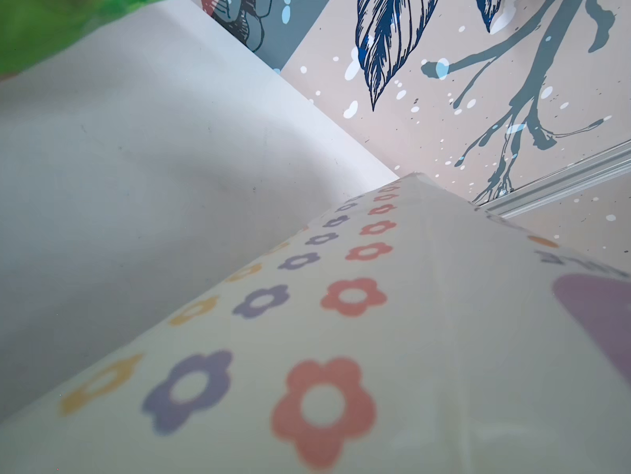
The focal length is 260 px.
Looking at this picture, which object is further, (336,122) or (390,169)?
(390,169)

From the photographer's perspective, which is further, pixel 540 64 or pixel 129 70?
pixel 540 64

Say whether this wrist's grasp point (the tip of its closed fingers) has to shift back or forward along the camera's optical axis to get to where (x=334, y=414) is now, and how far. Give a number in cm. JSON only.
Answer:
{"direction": "back", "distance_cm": 4.0}

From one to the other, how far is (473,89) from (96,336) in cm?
49.1

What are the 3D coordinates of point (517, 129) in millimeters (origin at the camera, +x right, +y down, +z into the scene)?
(358, -177, 446)

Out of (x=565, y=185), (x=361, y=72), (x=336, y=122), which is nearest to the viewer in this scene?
(x=361, y=72)

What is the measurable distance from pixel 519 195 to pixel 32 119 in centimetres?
75.8

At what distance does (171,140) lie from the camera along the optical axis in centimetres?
19.4

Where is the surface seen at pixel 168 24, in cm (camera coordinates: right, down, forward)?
(-12.4, -16.9, 23.0)

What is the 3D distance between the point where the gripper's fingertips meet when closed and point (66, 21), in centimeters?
15.4

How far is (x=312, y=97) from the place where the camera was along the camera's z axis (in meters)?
0.37

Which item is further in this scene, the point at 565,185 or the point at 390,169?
the point at 565,185

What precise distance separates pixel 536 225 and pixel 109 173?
735 millimetres

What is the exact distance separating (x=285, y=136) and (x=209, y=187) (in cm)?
12.1

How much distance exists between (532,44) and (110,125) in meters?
0.47

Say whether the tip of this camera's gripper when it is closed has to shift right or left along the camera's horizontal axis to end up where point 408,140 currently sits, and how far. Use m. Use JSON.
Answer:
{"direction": "right", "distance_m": 0.160}

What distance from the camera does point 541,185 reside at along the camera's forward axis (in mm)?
556

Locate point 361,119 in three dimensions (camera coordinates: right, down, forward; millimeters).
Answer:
(73, -173, 410)

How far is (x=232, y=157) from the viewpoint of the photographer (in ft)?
0.75

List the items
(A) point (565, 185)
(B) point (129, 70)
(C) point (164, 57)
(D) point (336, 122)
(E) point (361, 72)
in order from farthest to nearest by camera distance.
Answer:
(A) point (565, 185), (D) point (336, 122), (E) point (361, 72), (C) point (164, 57), (B) point (129, 70)

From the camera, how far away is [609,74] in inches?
14.25

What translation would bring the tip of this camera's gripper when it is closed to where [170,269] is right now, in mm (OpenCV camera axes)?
(-91, -31, 70)

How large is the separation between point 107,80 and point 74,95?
0.02 meters

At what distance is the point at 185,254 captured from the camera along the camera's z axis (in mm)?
175

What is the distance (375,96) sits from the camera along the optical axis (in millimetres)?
382

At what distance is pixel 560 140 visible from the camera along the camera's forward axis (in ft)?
1.53

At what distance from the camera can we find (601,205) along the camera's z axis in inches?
19.40
